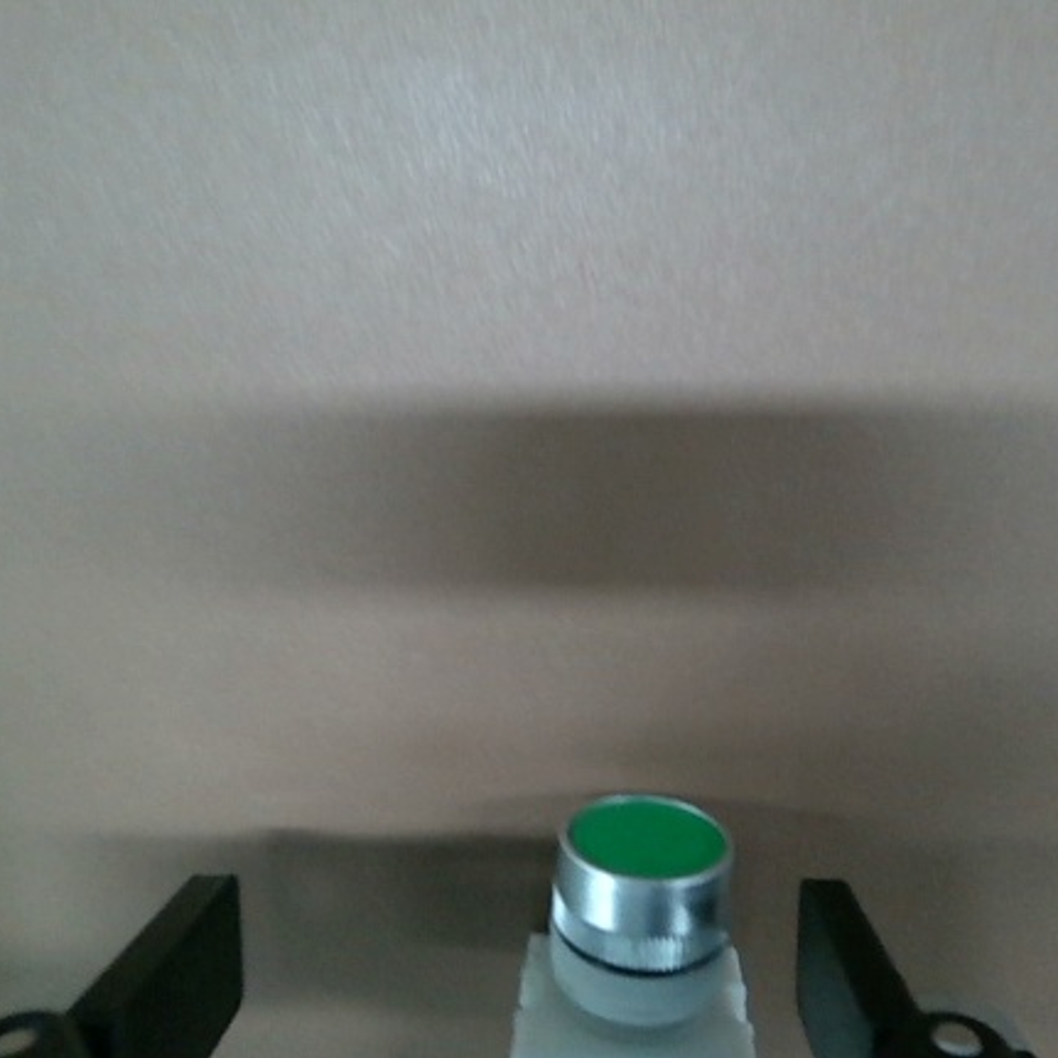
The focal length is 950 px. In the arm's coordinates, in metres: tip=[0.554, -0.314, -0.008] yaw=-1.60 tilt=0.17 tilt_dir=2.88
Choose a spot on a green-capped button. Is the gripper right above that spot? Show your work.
Green-capped button: pixel (637, 924)
Where the gripper would land: (522, 900)
Error right in the image ≈ 0.020 m
Error up in the image ≈ 0.015 m, ignoring height (the point only appears below the landing spot because of the viewpoint)
Image right, in the arm's axes = (cos(yaw), sin(yaw)) = (cos(-1.60), sin(-1.60)) = (-0.029, -1.000)
Image up, in the arm's axes = (-sin(yaw), cos(yaw)) = (1.000, -0.029)
Move = error right × image right + error up × image up = 0.020 × (-0.029, -1.000) + 0.015 × (1.000, -0.029) = (0.014, -0.020) m
New position = tip + move = (0.554, -0.314) + (0.014, -0.020) = (0.568, -0.334) m
Length of the move = √(0.014² + (-0.020)²) = 0.024 m
Lined up (within 0.02 m)? 0.024 ≥ 0.02, so no
